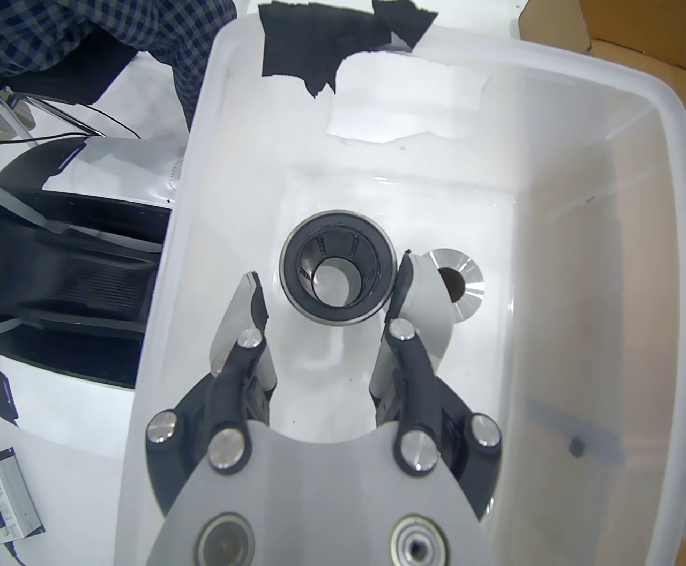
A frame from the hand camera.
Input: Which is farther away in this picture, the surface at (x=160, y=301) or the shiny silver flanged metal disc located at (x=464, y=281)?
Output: The shiny silver flanged metal disc located at (x=464, y=281) is further.
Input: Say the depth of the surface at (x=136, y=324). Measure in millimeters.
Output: Around 491mm.
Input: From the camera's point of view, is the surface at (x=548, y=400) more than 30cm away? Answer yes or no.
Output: No
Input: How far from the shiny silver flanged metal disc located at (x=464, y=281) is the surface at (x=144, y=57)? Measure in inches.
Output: Straight line: 50.3in.
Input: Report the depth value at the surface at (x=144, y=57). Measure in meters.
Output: 0.843m or so.
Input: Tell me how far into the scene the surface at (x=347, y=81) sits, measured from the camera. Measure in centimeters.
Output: The surface at (x=347, y=81) sits about 11.5cm away.
